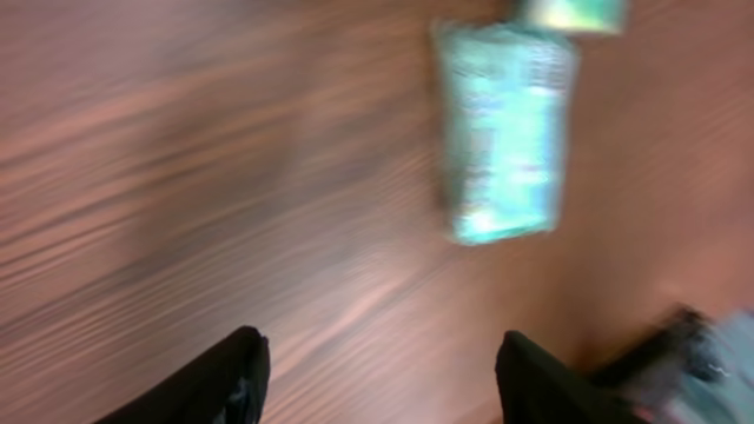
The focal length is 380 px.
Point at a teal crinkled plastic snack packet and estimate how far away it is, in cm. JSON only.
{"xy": [509, 63], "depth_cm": 20.0}
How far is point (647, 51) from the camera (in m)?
0.265
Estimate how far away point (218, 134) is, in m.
0.184
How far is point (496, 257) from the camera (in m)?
0.274
